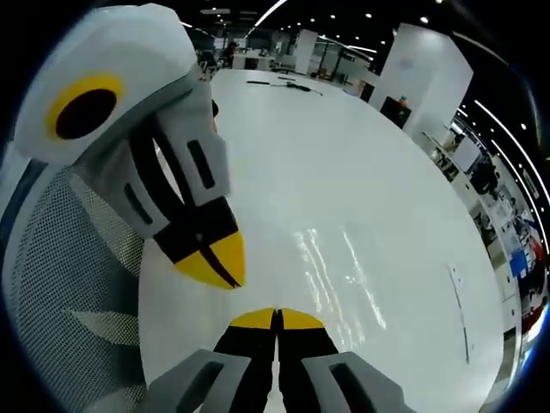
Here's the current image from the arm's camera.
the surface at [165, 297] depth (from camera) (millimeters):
163
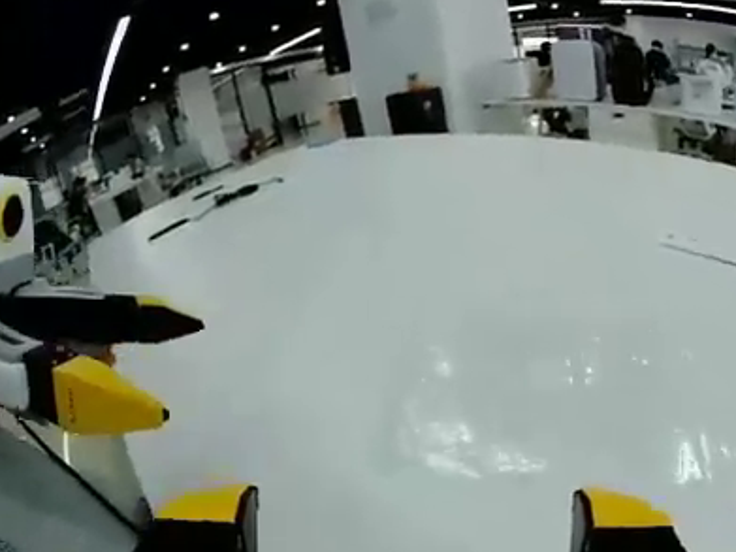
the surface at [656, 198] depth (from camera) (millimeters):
543
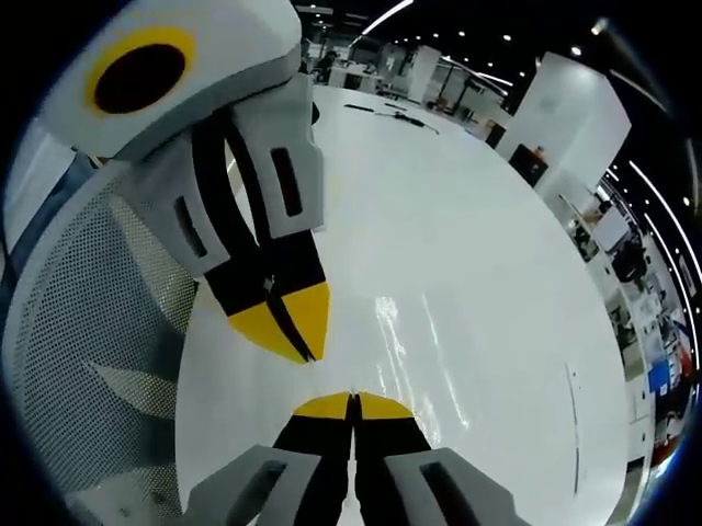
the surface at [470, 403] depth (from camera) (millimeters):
210
